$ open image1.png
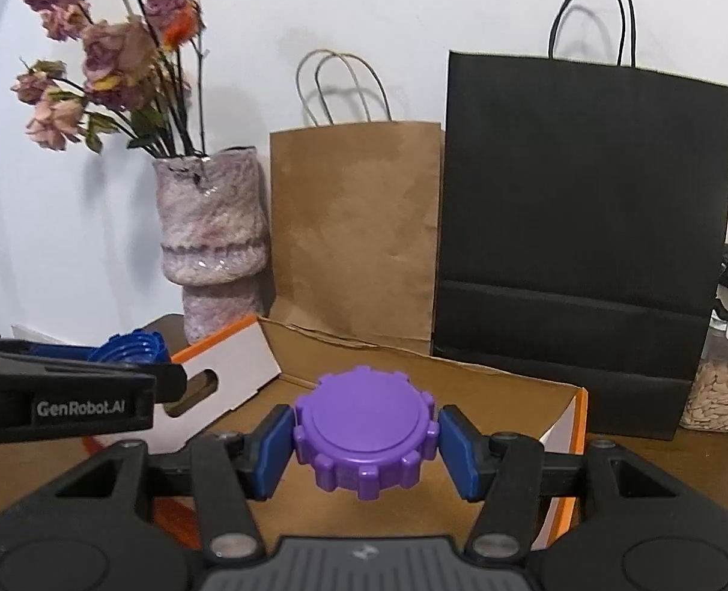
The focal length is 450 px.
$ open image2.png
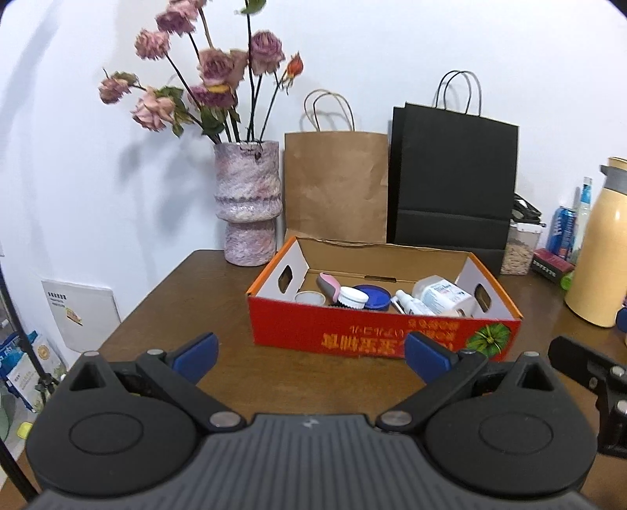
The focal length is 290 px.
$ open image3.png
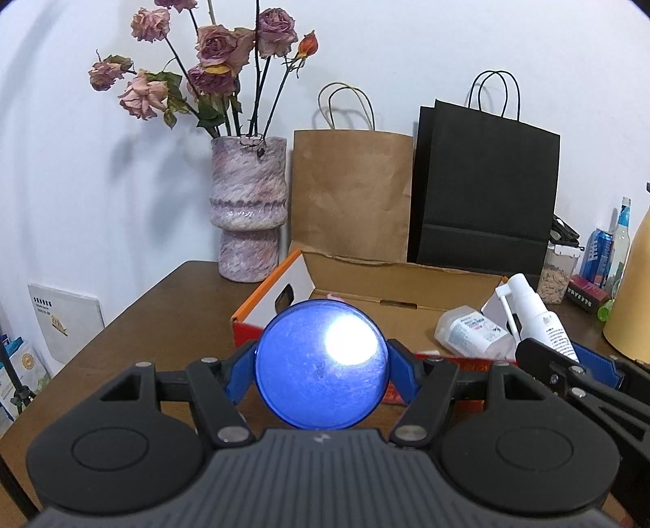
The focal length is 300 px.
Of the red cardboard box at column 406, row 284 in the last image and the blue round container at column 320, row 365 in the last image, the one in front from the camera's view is the blue round container.
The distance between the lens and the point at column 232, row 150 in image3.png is 40.3 cm.
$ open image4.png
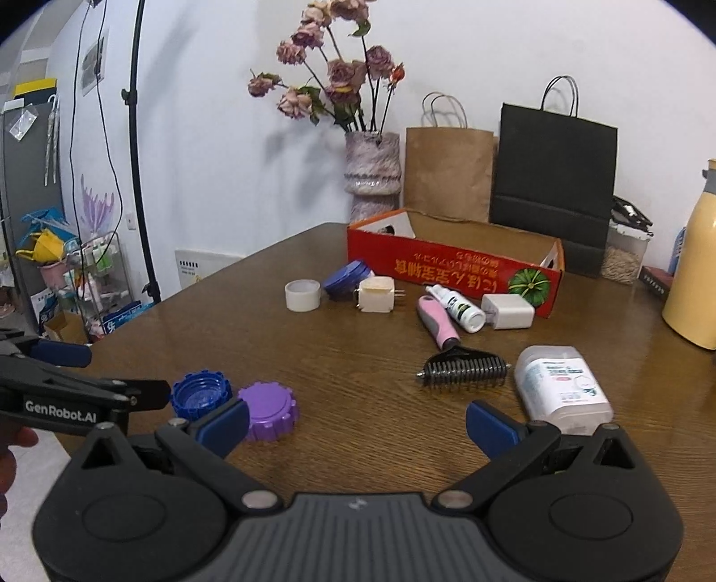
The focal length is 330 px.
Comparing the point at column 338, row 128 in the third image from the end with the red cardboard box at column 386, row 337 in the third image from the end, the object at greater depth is the point at column 338, row 128 in the third image from the end.
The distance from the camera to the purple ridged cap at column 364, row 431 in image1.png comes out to 12.9 cm.
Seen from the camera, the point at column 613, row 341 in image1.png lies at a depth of 33.5 cm.
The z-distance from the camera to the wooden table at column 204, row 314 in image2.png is 40.0 cm.
